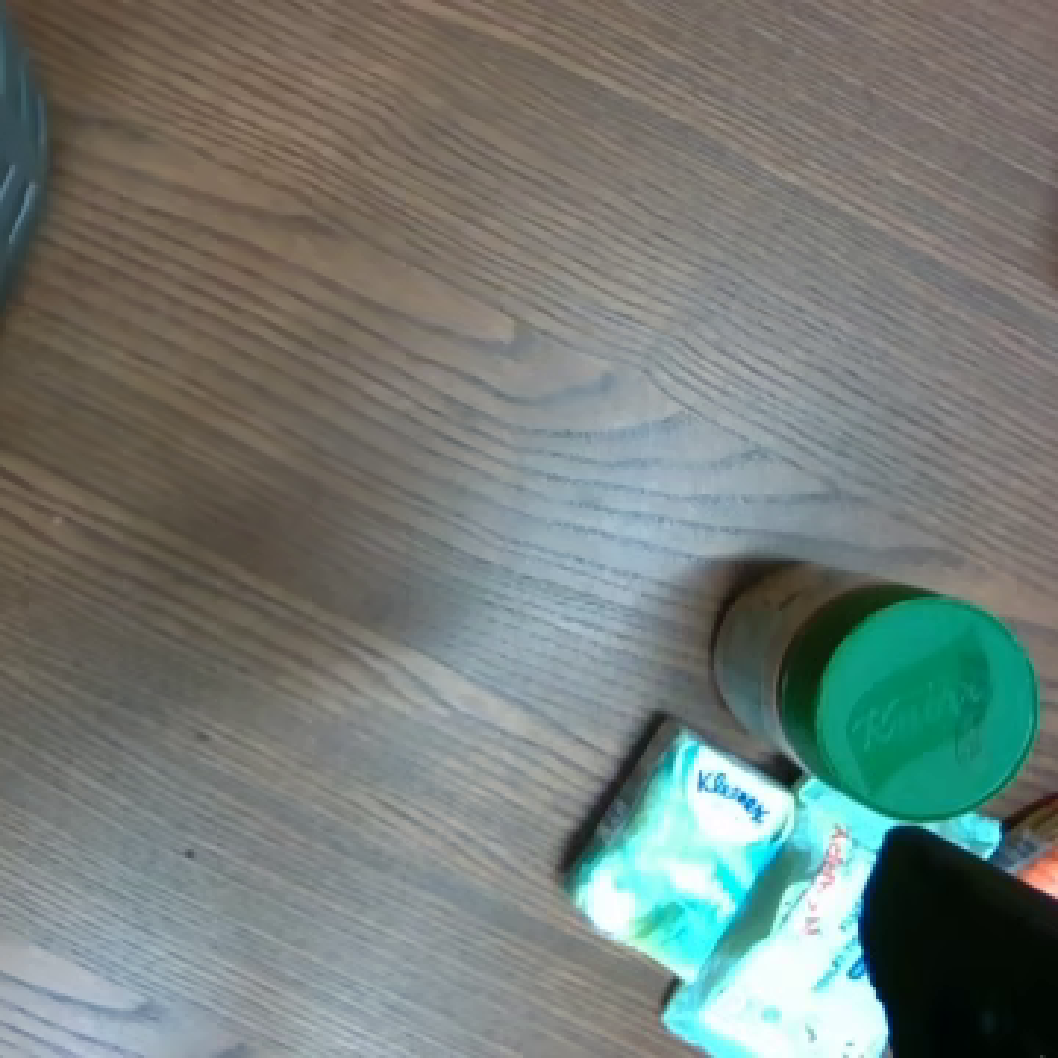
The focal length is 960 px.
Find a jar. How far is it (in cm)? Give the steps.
Position in the image: (871, 674)
Opposite edges: (828, 783), (923, 591)
Span in the image = sqrt((923 - 828)^2 + (783 - 591)^2) = 214 px
Actual span ≈ 6.0 cm
Distance = focal length * actual span / span in the image = 960 * 6.0 / 214 = 26.9 cm
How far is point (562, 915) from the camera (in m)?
0.356
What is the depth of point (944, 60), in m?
0.339
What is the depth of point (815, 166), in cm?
34.0
